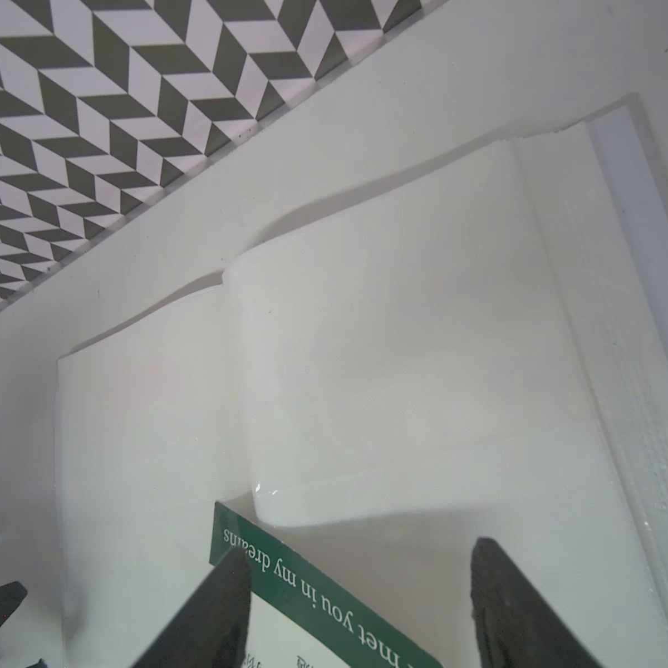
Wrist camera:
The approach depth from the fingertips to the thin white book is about 9.4 cm.
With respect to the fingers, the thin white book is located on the right.
